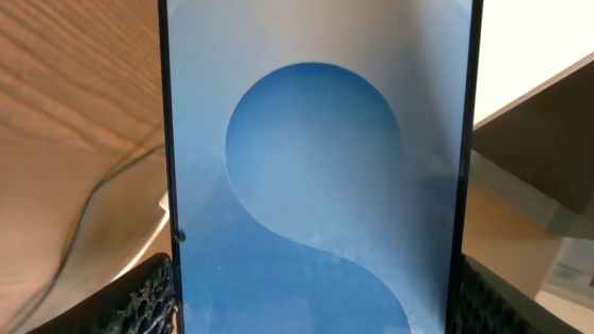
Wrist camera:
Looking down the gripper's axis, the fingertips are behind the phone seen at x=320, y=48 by 1.4 cm.
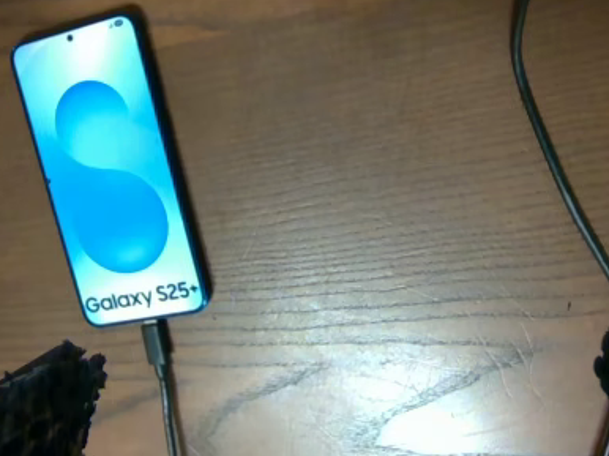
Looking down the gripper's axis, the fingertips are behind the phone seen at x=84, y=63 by 19.0 cm.
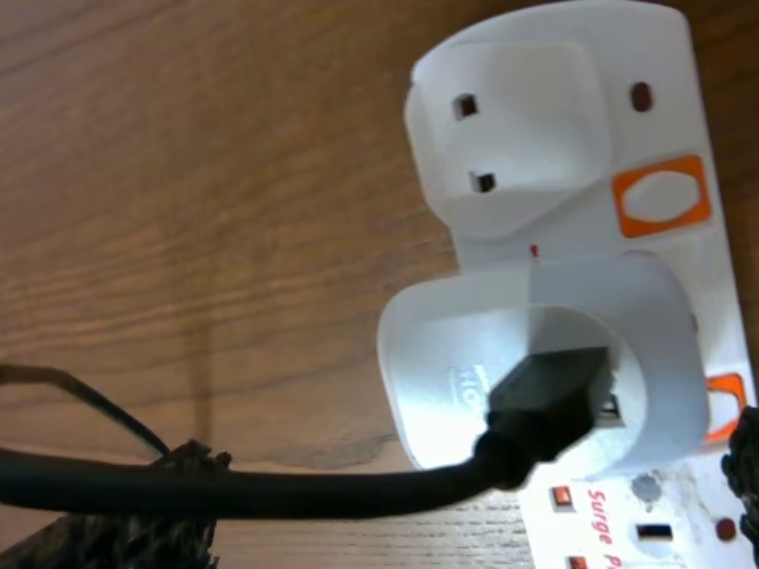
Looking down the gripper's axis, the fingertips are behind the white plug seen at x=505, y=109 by 5.8 cm.
